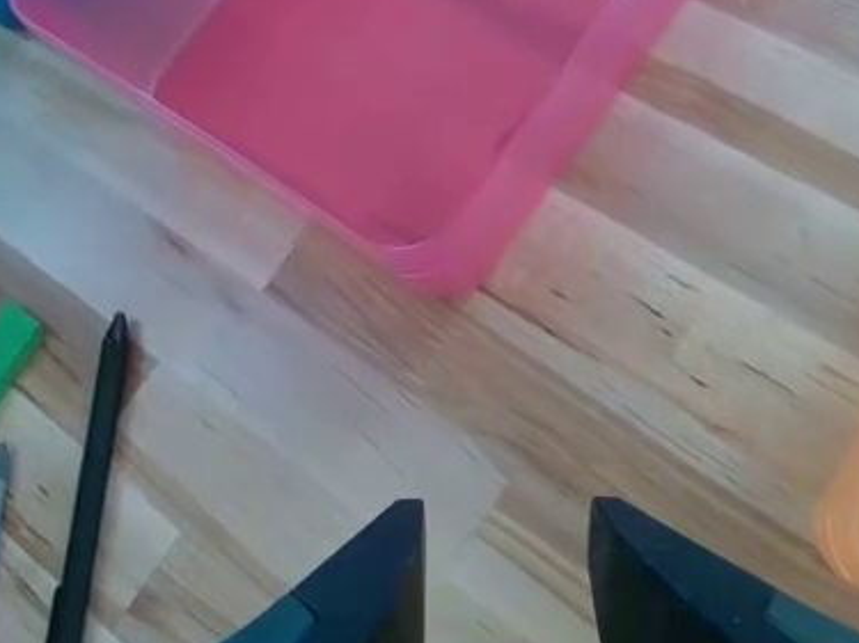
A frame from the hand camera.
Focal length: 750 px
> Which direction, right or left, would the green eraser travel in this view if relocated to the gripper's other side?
Right.
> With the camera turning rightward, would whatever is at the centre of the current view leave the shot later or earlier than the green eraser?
Later.
